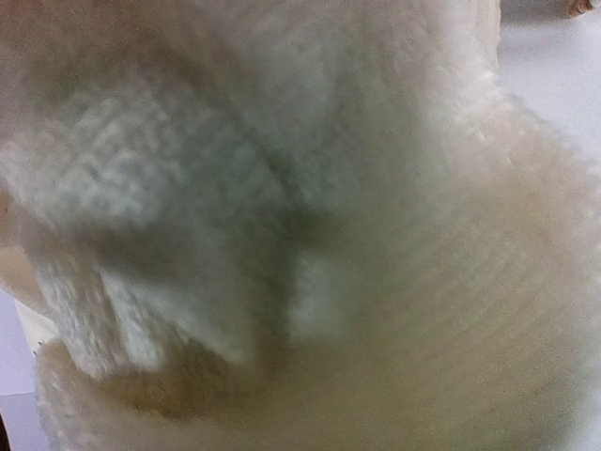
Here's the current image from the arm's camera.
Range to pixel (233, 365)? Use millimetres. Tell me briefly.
The range from the camera to pixel (233, 365) is 59 millimetres.
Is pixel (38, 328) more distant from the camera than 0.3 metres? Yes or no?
Yes.
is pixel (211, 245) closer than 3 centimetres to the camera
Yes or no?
No.
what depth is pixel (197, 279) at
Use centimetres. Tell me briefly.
Along the camera's viewing axis, pixel (197, 279) is 5.9 centimetres out.
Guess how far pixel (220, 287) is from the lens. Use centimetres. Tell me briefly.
Along the camera's viewing axis, pixel (220, 287) is 6.0 centimetres out.
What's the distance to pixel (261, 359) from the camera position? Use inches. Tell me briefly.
The camera is separated from pixel (261, 359) by 2.3 inches.
